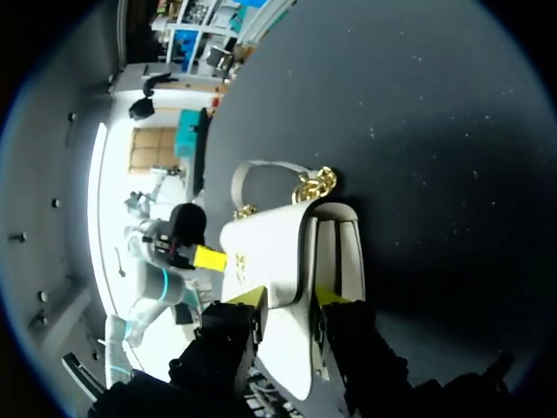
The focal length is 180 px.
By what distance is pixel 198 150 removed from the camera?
1178 millimetres

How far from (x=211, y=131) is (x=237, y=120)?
0.332 meters

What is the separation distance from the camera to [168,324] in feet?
7.911

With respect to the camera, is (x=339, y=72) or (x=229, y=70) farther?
(x=229, y=70)

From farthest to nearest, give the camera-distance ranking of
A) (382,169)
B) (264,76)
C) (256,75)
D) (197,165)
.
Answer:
1. (197,165)
2. (256,75)
3. (264,76)
4. (382,169)

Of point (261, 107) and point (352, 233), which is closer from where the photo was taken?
point (352, 233)

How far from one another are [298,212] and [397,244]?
2.39 inches

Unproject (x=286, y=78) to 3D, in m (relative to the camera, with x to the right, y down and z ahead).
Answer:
(-0.001, -0.168, 0.180)

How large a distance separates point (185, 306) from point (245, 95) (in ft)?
10.609

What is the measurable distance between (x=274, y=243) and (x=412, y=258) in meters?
0.083

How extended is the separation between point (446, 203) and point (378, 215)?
44 mm

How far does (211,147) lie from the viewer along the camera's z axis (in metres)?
0.574

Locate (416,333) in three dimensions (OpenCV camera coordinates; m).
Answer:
(0.077, 0.070, 0.074)

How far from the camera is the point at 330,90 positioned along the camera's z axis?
0.418 ft

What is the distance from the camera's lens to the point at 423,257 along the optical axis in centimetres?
7.8

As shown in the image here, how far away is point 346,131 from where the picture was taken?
4.70 inches

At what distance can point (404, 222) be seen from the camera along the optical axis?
8.9 centimetres

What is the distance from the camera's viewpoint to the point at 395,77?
7.9cm

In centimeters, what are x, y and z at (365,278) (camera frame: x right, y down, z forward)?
(5.2, 4.2, 11.3)

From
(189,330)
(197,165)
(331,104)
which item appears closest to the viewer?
(331,104)

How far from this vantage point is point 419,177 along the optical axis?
3.12 inches

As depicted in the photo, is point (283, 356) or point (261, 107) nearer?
point (283, 356)

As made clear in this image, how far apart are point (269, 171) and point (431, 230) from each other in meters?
0.182
